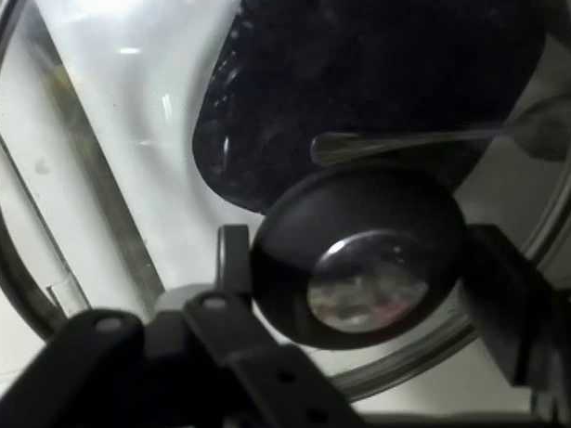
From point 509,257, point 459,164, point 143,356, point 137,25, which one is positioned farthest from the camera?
point 459,164

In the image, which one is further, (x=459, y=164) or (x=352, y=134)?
(x=459, y=164)

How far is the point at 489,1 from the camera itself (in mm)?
321

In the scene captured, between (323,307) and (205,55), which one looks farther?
(205,55)

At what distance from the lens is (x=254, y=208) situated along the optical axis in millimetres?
367

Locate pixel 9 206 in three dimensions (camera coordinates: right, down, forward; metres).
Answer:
(-0.139, -0.004, 0.336)

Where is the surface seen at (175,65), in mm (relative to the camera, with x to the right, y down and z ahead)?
(-52, -70, 317)

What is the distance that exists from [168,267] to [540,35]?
0.23 meters

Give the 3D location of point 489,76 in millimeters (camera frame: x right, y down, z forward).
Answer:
(102, -69, 346)

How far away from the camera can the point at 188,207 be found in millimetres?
368

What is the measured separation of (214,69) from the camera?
1.049ft

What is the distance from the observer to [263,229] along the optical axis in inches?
6.35

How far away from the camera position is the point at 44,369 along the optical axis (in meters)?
0.10

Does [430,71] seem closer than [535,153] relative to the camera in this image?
Yes

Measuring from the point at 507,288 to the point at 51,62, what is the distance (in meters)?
0.24

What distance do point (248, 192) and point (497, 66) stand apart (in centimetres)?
14.0

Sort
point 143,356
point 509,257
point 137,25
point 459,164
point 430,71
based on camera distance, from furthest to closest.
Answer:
point 459,164 > point 430,71 > point 137,25 > point 509,257 > point 143,356

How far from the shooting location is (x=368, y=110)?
0.34 metres

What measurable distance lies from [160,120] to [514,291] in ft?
0.75

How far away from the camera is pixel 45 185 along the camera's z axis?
34.0 cm

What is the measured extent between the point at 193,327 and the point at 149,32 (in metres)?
0.22

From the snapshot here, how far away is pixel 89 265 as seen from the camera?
0.38 metres

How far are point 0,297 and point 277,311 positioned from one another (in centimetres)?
25.8
